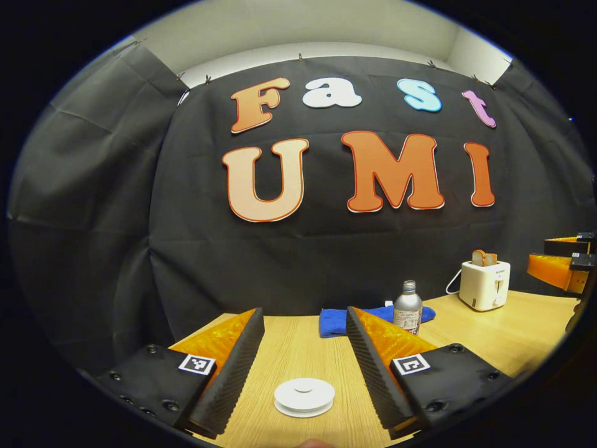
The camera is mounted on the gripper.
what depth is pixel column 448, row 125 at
approximately 22.5 in
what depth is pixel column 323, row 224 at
approximately 24.8 in
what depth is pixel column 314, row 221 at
approximately 25.0 in
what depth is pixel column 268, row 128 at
approximately 26.6 in
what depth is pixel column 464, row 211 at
approximately 21.7 in
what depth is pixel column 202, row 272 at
approximately 25.5 in
